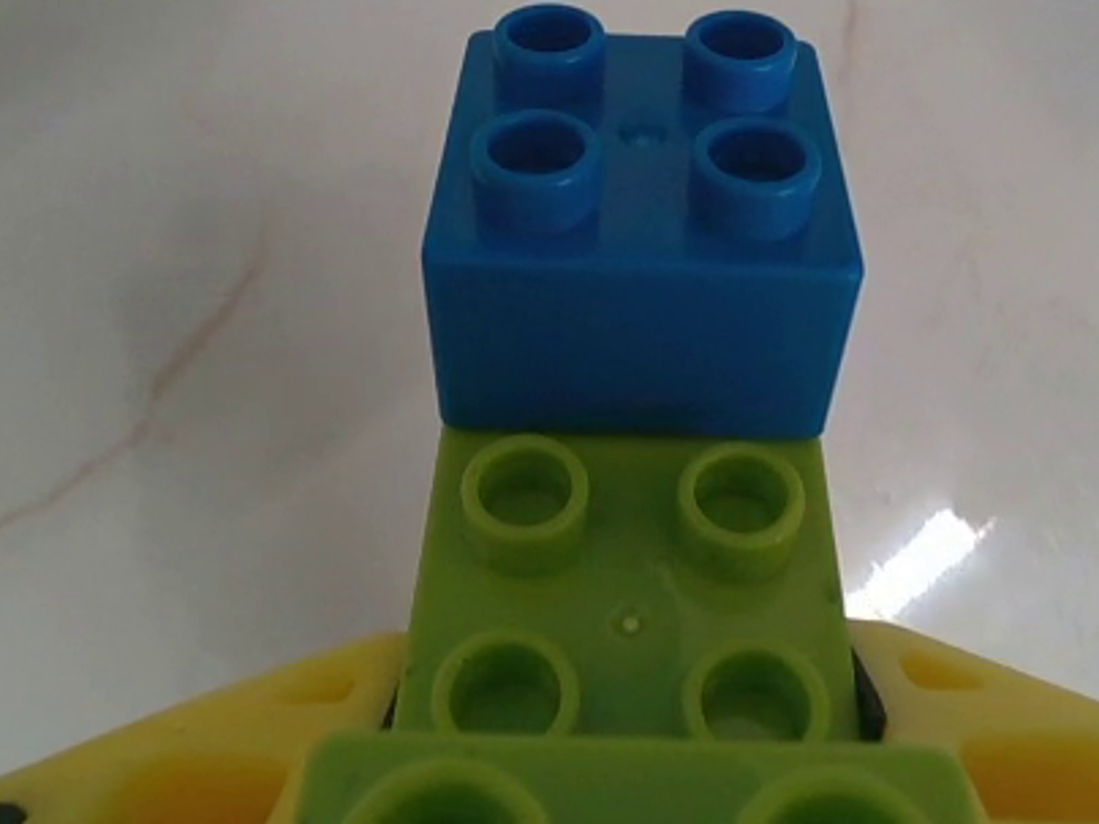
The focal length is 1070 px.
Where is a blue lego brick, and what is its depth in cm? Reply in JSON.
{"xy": [643, 262], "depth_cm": 7.5}
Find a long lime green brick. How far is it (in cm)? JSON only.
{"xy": [613, 586], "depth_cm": 7.5}
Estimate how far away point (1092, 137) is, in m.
0.226
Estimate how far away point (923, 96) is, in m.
0.213
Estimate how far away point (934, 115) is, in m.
0.215
